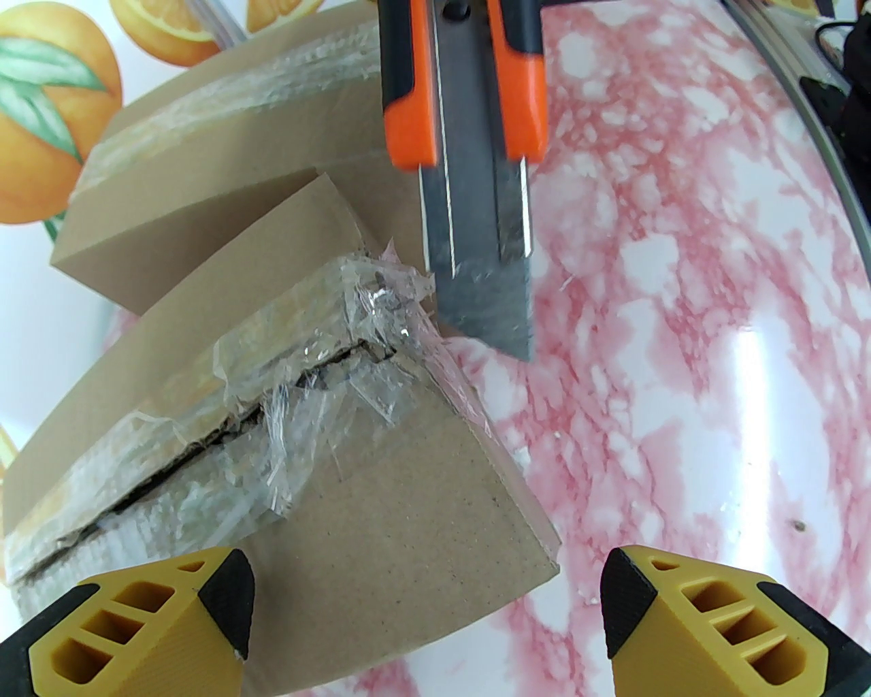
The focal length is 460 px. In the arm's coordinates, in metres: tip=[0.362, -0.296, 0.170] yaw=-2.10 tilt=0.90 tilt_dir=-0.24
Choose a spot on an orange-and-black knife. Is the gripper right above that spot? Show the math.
Orange-and-black knife: at (464, 86)
Spot straight below the gripper: (400, 562)
Gap right in the image ~ 0.029 m
Gap up in the image ~ 0.082 m
Image right, in the arm's axes = (cos(yaw), sin(yaw)) = (cos(-2.10), sin(-2.10)) = (-0.505, -0.863)
Image up, in the arm's axes = (-sin(yaw), cos(yaw)) = (0.863, -0.505)
Move = gap right * image right + gap up * image up = 0.029 * (-0.505, -0.863) + 0.082 * (0.863, -0.505) = (0.056, -0.066) m
New position = tip + move = (0.362, -0.296) + (0.056, -0.066) = (0.418, -0.362) m
Distance to move = sqrt(0.056**2 + (-0.066)**2) = 0.087 m
Lined up (within 0.02 m)? 0.087 >= 0.02, so no
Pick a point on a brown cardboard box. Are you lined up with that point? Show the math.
Brown cardboard box: at (137, 231)
Spot straight below the gripper: (400, 562)
Gap right in the image ~ -0.125 m
Gap up in the image ~ 0.123 m
Image right, in the arm's axes = (cos(yaw), sin(yaw)) = (cos(-2.10), sin(-2.10)) = (-0.505, -0.863)
Image up, in the arm's axes = (-sin(yaw), cos(yaw)) = (0.863, -0.505)
Move = gap right * image right + gap up * image up = -0.125 * (-0.505, -0.863) + 0.123 * (0.863, -0.505) = (0.169, 0.046) m
New position = tip + move = (0.362, -0.296) + (0.169, 0.046) = (0.531, -0.250) m
Distance to move = sqrt(0.169**2 + 0.046**2) = 0.175 m
Lined up (within 0.02 m)? 0.175 >= 0.02, so no
